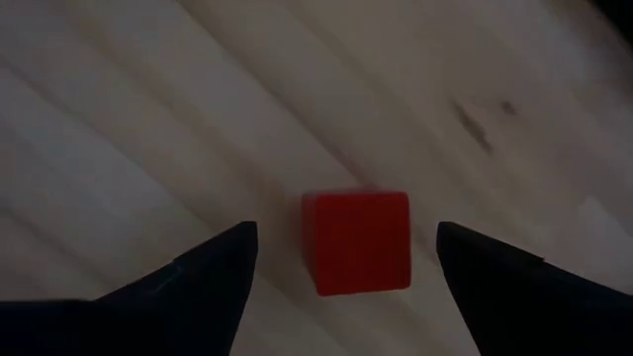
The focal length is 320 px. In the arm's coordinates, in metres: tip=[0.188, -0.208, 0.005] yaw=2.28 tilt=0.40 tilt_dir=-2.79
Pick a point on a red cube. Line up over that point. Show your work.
Red cube: at (357, 242)
Where the gripper would land: (350, 233)
Offset right in the picture ≈ -0.002 m
Offset up in the picture ≈ 0.001 m
Picture right, in the arm's axes = (cos(yaw), sin(yaw)) = (cos(2.28), sin(2.28)) = (-0.651, 0.759)
Picture up, in the arm's axes = (-sin(yaw), cos(yaw)) = (-0.759, -0.651)
Move = offset right · picture right + offset up · picture up = -0.002 · (-0.651, 0.759) + 0.001 · (-0.759, -0.651) = (0.001, -0.002) m
Goal = tip + move = (0.188, -0.208) + (0.001, -0.002) = (0.189, -0.210) m
Length of the move = √(0.001² + (-0.002)²) = 0.002 m
Lined up already (within 0.02 m)? 0.002 < 0.02, so yes
